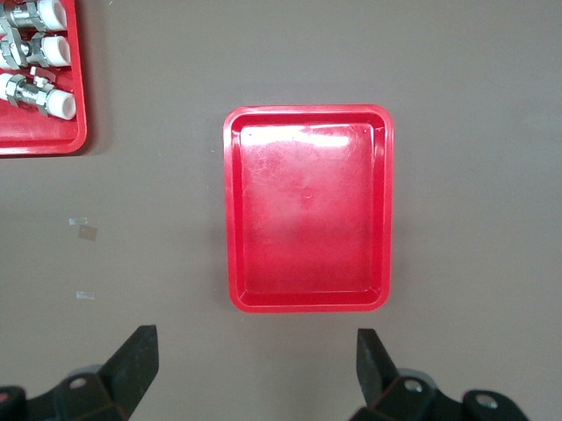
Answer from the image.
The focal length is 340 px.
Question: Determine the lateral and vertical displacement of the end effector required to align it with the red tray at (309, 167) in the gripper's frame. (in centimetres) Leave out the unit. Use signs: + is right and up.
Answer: (5.8, 8.7)

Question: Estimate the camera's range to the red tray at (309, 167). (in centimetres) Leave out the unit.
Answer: 55.9

